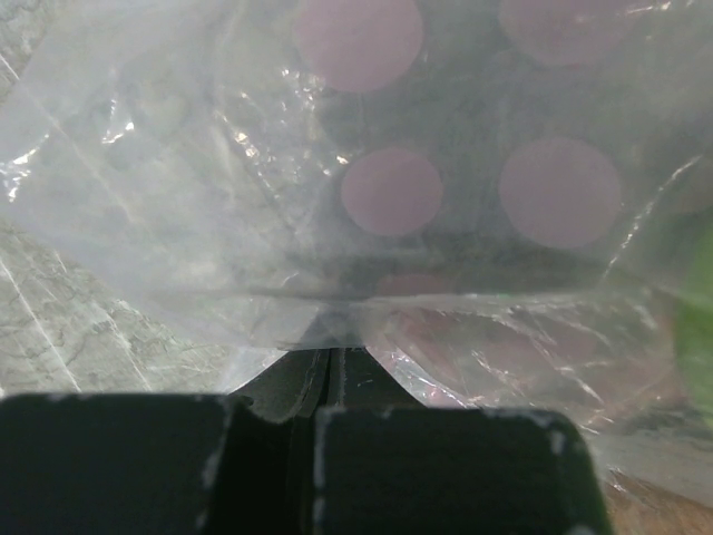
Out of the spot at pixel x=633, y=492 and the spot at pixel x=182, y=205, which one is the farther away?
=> the spot at pixel x=633, y=492
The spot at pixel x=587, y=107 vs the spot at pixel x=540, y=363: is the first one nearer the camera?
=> yes
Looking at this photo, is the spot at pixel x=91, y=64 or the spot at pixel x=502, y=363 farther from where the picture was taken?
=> the spot at pixel x=502, y=363
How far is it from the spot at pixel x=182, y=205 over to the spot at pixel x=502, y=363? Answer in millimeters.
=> around 120 millimeters
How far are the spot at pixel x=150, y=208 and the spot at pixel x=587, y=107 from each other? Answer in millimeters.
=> around 120 millimeters
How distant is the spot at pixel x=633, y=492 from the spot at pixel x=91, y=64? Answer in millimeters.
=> around 241 millimeters
